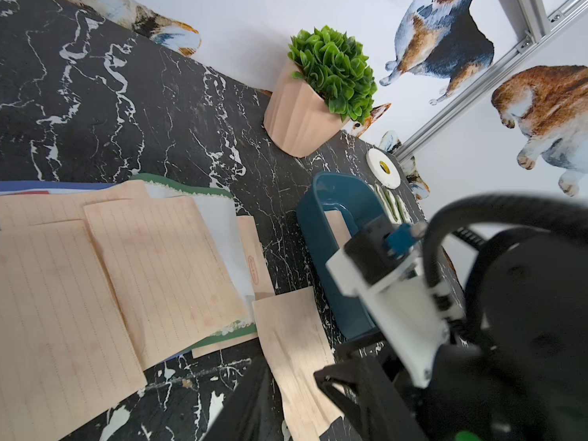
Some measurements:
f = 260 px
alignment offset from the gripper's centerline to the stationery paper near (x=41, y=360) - 18 cm left, then 6 cm down
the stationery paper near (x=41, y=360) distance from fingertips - 20 cm
